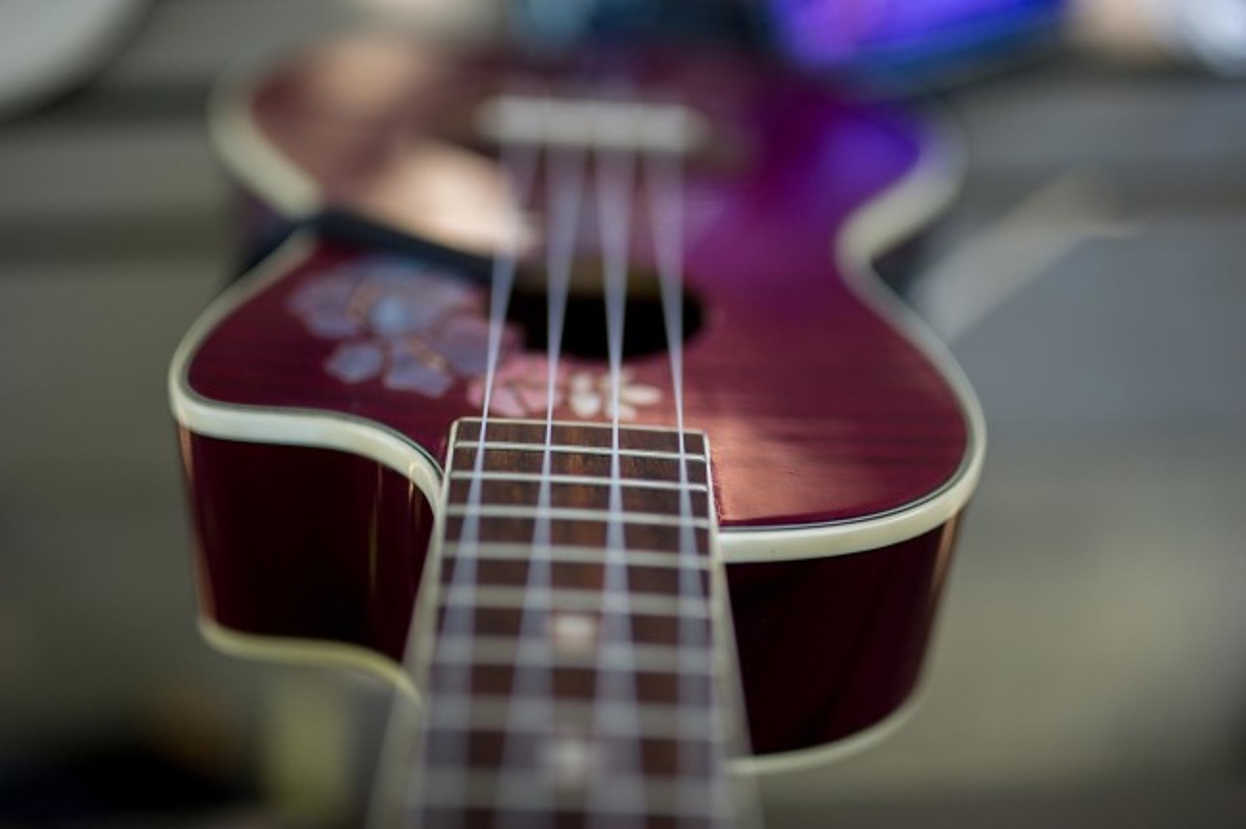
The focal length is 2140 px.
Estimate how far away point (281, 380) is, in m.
0.427
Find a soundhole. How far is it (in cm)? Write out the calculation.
Position in the image: (596, 315)
Edge pixels: (509, 311), (701, 319)
Span in pixels = sqrt((701 - 509)^2 + (319 - 311)^2) = 192 px
True span: about 4.3 cm
Distance = focal length * true span / span in pixels = 2140 * 4.3 / 192 = 47.9 cm
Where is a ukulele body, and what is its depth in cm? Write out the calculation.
Position in the image: (407, 365)
Edge pixels: (200, 325), (978, 440)
Span in pixels = sqrt((978 - 200)^2 + (440 - 325)^2) = 786 px
True span: about 16.0 cm
Distance = focal length * true span / span in pixels = 2140 * 16.0 / 786 = 43.6 cm
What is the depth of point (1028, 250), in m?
0.616
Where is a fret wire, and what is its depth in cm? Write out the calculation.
Position in the image: (576, 799)
Edge pixels: (427, 791), (722, 799)
Span in pixels = sqrt((722 - 427)^2 + (799 - 791)^2) = 295 px
True span: about 4.7 cm
Distance = focal length * true span / span in pixels = 2140 * 4.7 / 295 = 34.1 cm
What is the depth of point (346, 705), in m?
0.538
